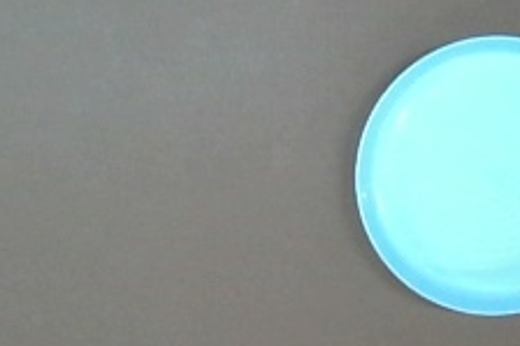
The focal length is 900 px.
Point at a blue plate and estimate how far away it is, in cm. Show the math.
Pixel: (495, 177)
Edge pixels: (495, 38), (495, 314)
Size in pixels = 314 − 38 = 276 px
Physical size ≈ 18.4 cm
Distance = focal length × physical size / size in pixels = 900 × 18.4 / 276 = 60.0 cm
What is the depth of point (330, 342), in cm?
64.7
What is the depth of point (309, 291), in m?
0.642
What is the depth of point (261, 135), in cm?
62.5
